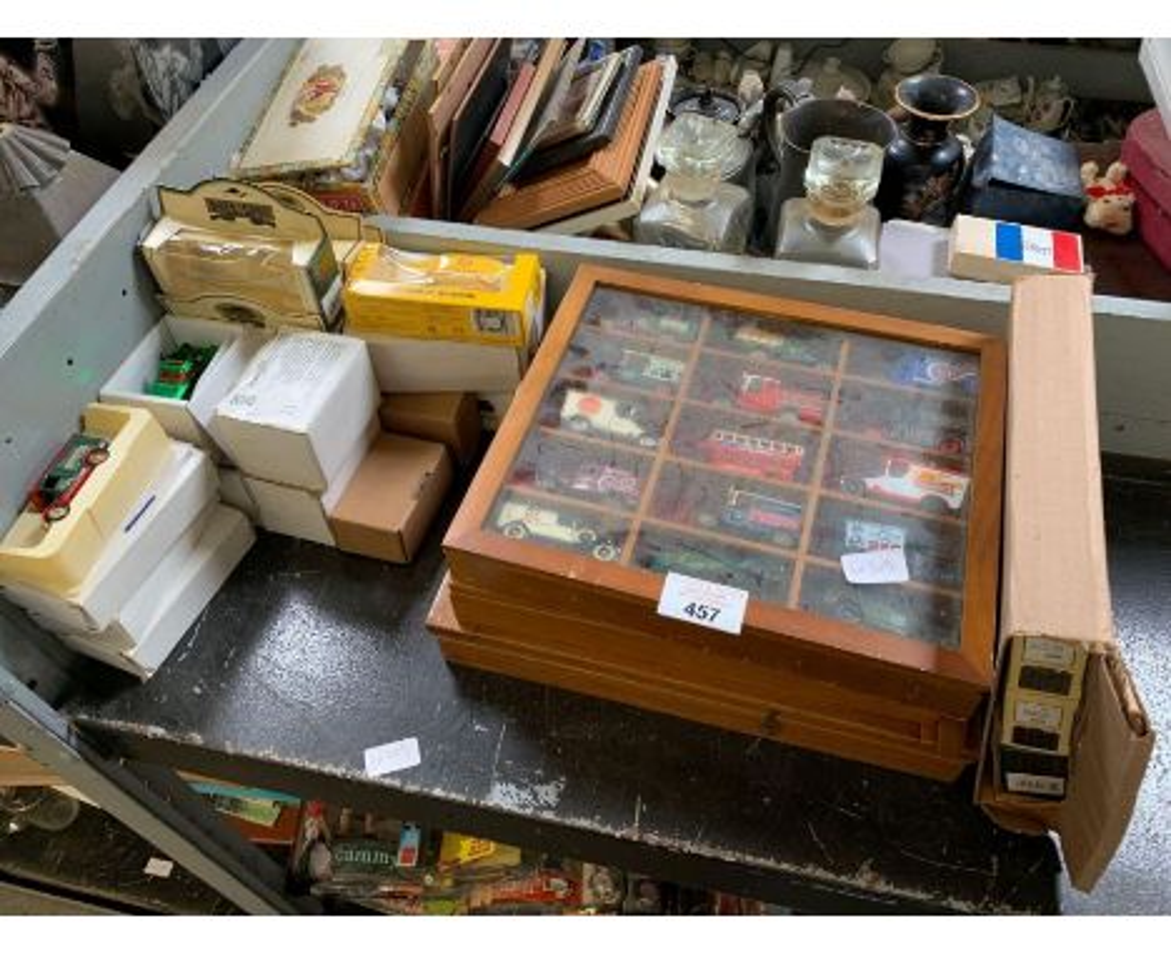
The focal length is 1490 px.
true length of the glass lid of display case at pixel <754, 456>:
27 cm
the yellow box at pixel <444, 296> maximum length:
13 cm
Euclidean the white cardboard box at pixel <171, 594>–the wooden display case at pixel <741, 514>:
38 cm
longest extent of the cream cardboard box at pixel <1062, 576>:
33 cm
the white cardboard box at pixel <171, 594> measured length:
13 cm
